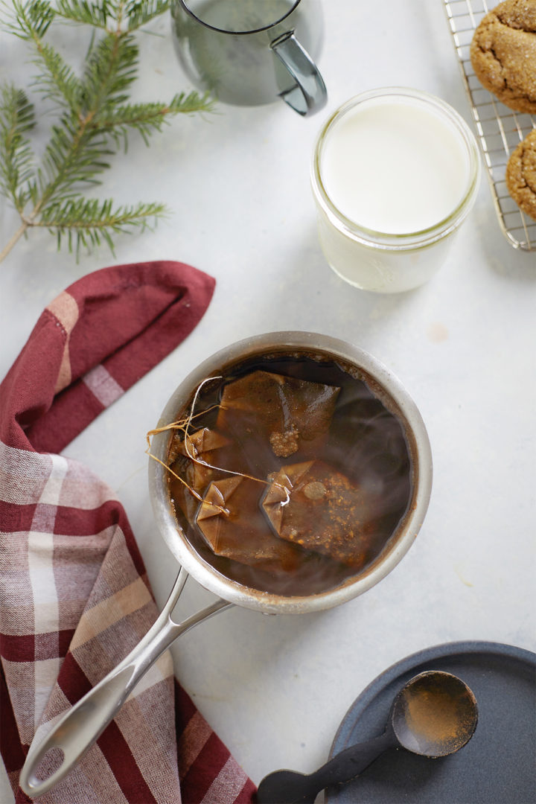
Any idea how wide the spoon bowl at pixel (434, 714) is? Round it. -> 5 cm
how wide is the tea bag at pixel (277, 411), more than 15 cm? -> No
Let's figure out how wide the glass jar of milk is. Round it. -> 9 cm
